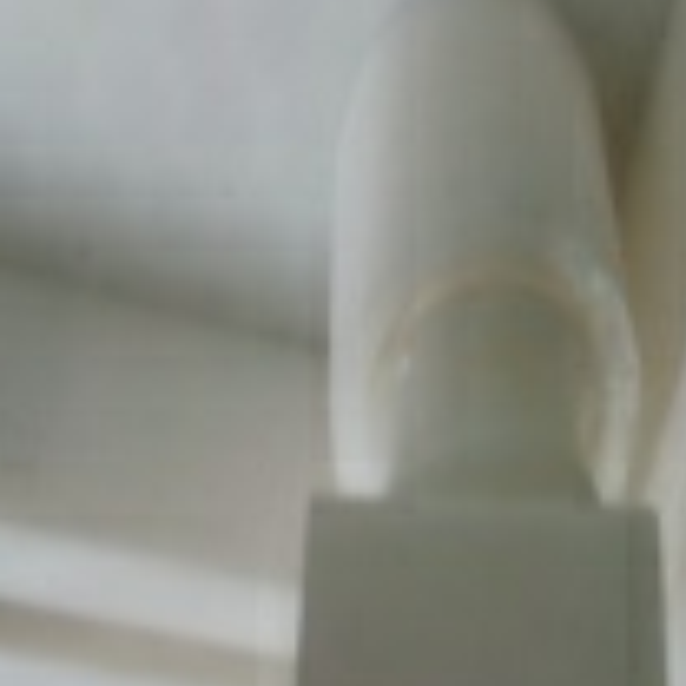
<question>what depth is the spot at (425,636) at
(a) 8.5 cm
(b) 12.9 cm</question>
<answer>a</answer>
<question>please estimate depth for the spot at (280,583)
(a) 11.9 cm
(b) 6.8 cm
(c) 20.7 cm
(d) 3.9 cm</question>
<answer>a</answer>
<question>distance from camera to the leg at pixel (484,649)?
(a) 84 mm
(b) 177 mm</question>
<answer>a</answer>
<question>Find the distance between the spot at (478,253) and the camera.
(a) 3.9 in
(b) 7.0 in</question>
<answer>a</answer>
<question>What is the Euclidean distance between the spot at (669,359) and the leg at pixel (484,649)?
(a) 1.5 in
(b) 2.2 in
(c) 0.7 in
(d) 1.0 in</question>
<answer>a</answer>
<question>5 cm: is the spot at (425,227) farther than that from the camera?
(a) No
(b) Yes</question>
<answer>b</answer>
